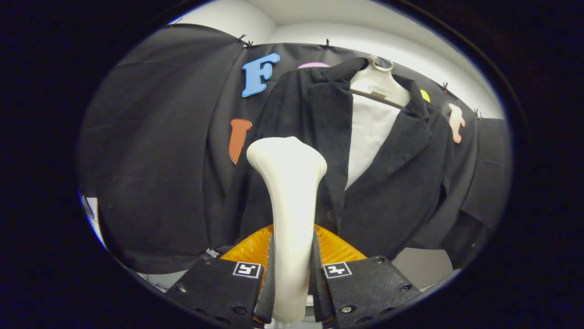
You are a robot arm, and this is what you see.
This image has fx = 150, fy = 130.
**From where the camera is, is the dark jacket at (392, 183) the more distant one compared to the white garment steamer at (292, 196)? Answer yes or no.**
yes

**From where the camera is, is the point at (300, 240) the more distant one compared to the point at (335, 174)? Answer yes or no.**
no

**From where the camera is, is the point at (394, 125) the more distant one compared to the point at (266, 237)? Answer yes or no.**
yes

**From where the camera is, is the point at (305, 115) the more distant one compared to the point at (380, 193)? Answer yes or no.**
yes

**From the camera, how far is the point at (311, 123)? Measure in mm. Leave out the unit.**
220

